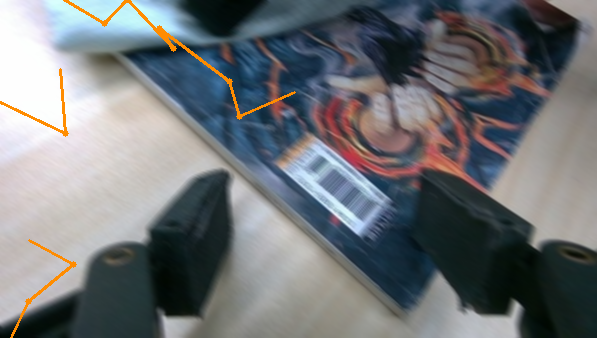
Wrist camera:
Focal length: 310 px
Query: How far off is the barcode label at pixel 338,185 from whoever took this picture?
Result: 11.6 centimeters
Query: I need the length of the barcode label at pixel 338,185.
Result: 4.1 centimeters
